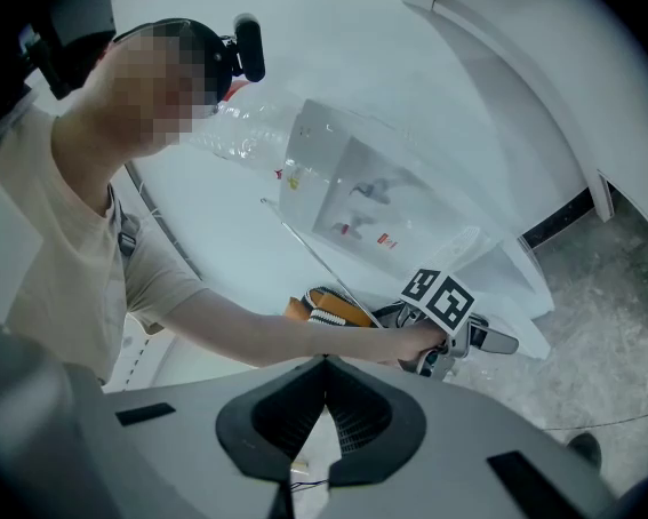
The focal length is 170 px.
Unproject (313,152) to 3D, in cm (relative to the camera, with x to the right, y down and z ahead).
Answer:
(-1.9, -19.1, 28.6)

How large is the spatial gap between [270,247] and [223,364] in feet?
10.11

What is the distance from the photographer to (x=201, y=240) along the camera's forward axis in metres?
1.71

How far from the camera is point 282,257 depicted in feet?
4.03

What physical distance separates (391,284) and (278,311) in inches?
80.54

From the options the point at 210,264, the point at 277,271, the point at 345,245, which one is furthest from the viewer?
the point at 210,264

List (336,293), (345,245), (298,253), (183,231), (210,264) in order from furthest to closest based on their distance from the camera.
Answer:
1. (210,264)
2. (183,231)
3. (336,293)
4. (298,253)
5. (345,245)

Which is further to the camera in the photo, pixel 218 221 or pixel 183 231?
pixel 183 231

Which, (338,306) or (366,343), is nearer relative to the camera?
(366,343)

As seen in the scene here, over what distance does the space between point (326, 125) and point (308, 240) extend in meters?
0.72

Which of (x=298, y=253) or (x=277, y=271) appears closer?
(x=298, y=253)

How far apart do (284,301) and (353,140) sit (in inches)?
77.59

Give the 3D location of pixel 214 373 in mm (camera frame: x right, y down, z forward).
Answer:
(-2131, 2155, 2616)

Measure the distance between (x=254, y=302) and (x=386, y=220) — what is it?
114.23 inches

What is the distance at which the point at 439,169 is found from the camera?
0.782 ft

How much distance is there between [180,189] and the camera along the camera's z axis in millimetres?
1104

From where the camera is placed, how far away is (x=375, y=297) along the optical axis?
3.764 feet

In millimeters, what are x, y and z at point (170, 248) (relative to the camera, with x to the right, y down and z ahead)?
(-2287, -198, 2113)

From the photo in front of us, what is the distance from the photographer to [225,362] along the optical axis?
9.171 ft

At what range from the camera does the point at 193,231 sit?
5.311 ft

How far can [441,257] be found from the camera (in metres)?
0.34

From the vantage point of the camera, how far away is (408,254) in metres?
0.41

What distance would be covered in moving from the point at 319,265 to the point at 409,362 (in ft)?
2.96
